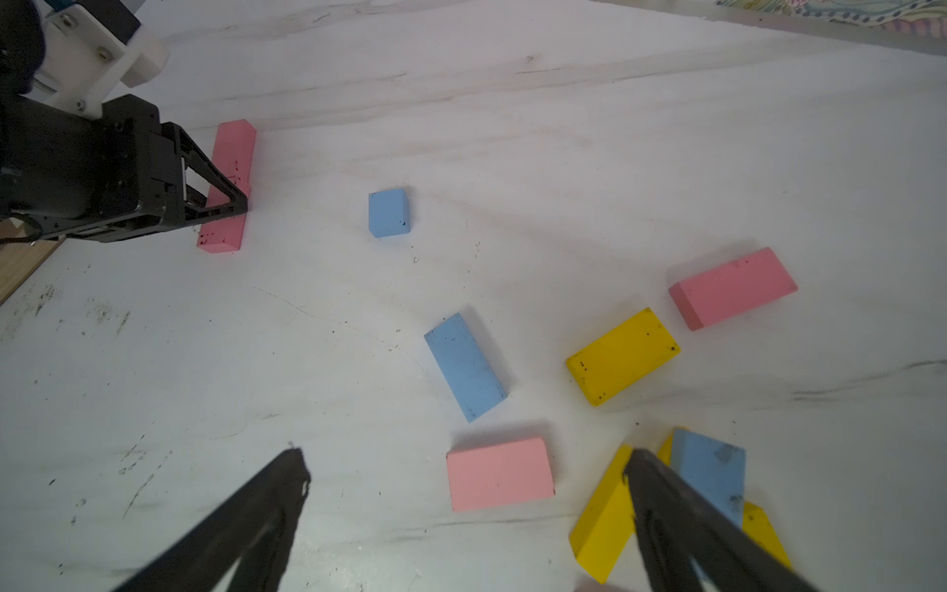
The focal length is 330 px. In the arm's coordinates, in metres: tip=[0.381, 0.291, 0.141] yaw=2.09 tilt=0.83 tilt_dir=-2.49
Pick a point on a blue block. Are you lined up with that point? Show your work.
Blue block: at (709, 472)
Spot straight below the gripper: (490, 444)
Error right in the image ≈ 0.111 m
Error up in the image ≈ -0.009 m
Image right, in the arm's axes = (cos(yaw), sin(yaw)) = (cos(2.09), sin(2.09)) = (-0.496, 0.868)
Image up, in the arm's axes = (-sin(yaw), cos(yaw)) = (-0.868, -0.496)
Move = error right × image right + error up × image up = 0.111 × (-0.496, 0.868) + (-0.009) × (-0.868, -0.496) = (-0.047, 0.101) m
Goal = tip + move = (0.381, 0.291) + (-0.047, 0.101) = (0.334, 0.392) m
Length of the move = √((-0.047)² + 0.101²) = 0.111 m
Lined up (within 0.02 m)? 0.111 ≥ 0.02, so no
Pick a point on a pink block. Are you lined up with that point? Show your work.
Pink block: at (500, 474)
Spot straight below the gripper: (490, 444)
Error right in the image ≈ 0.005 m
Error up in the image ≈ -0.015 m
Image right, in the arm's axes = (cos(yaw), sin(yaw)) = (cos(2.09), sin(2.09)) = (-0.496, 0.868)
Image up, in the arm's axes = (-sin(yaw), cos(yaw)) = (-0.868, -0.496)
Move = error right × image right + error up × image up = 0.005 × (-0.496, 0.868) + (-0.015) × (-0.868, -0.496) = (0.011, 0.012) m
Goal = tip + move = (0.381, 0.291) + (0.011, 0.012) = (0.392, 0.303) m
Length of the move = √(0.011² + 0.012²) = 0.016 m
Lined up (within 0.02 m)? 0.016 < 0.02, so yes
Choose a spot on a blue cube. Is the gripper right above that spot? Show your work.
Blue cube: at (387, 213)
Spot straight below the gripper: (490, 444)
Error right in the image ≈ -0.077 m
Error up in the image ≈ 0.152 m
Image right, in the arm's axes = (cos(yaw), sin(yaw)) = (cos(2.09), sin(2.09)) = (-0.496, 0.868)
Image up, in the arm's axes = (-sin(yaw), cos(yaw)) = (-0.868, -0.496)
Move = error right × image right + error up × image up = -0.077 × (-0.496, 0.868) + 0.152 × (-0.868, -0.496) = (-0.094, -0.142) m
Goal = tip + move = (0.381, 0.291) + (-0.094, -0.142) = (0.287, 0.149) m
Length of the move = √((-0.094)² + (-0.142)²) = 0.170 m
Lined up (within 0.02 m)? 0.170 ≥ 0.02, so no
